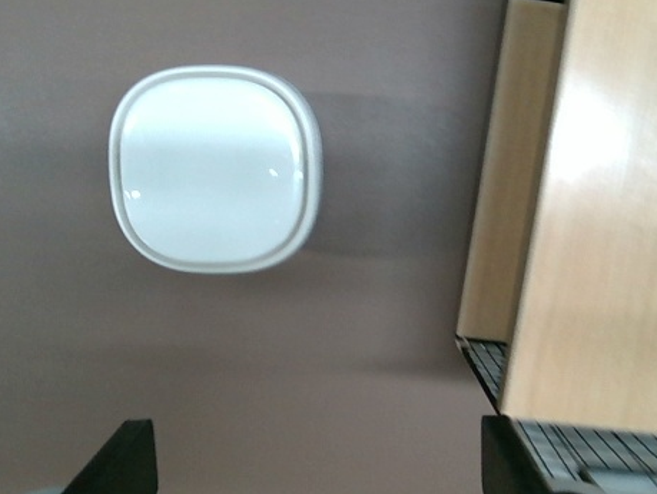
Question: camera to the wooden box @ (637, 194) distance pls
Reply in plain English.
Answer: Somewhere near 31.2 cm.

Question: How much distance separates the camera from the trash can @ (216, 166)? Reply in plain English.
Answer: The trash can @ (216, 166) sits about 34.6 cm away.

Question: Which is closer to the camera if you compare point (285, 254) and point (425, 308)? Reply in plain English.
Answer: Point (285, 254) is in front.

